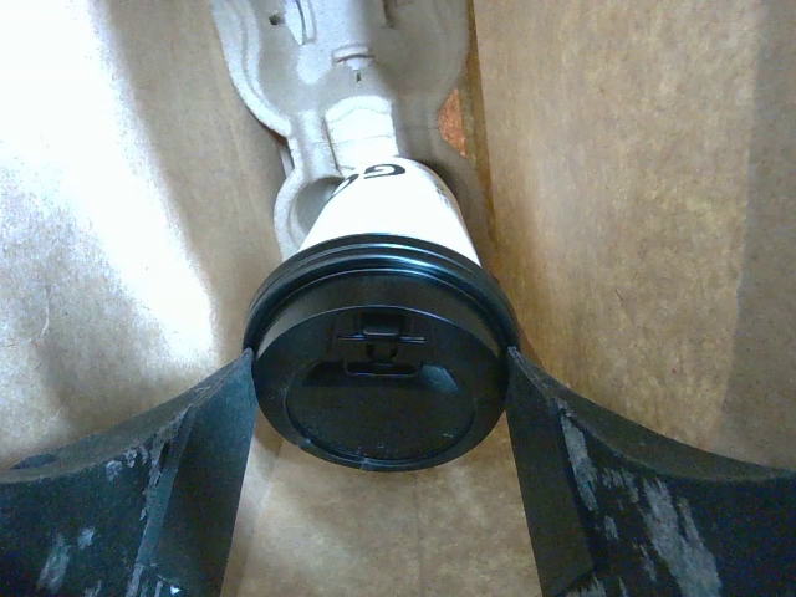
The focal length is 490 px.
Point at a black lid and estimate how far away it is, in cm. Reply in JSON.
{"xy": [379, 335], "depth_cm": 12.6}
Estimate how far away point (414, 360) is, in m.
0.130
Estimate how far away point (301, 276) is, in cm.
13.2
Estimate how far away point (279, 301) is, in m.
0.136
